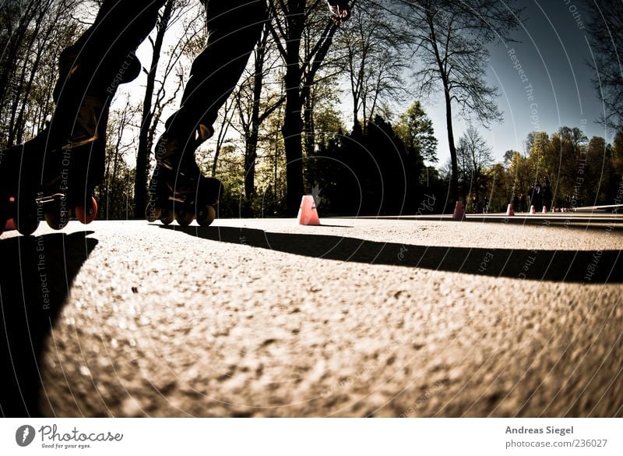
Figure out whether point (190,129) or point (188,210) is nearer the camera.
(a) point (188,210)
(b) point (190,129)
b
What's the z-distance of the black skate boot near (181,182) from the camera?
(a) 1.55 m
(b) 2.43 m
a
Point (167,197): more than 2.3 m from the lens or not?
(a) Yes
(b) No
b
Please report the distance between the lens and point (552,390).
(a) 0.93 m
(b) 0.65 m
b
